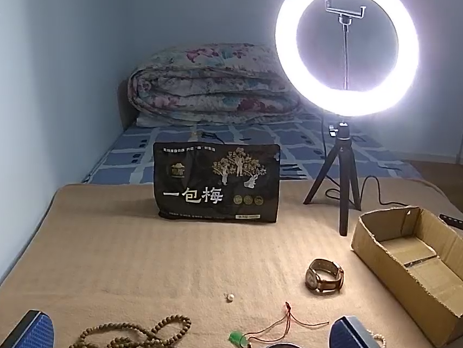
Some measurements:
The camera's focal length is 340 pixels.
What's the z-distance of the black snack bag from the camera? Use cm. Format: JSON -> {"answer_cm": 62.3}
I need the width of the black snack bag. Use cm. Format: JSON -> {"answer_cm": 14.4}
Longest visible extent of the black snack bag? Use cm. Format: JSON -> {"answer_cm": 23.6}
